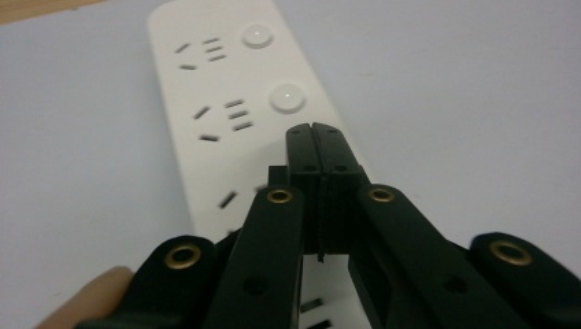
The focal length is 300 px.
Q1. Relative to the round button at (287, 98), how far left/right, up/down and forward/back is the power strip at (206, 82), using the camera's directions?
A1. Left by 3.8 centimetres, up by 0.9 centimetres, forward by 0.8 centimetres.

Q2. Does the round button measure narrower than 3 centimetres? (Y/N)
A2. Y.

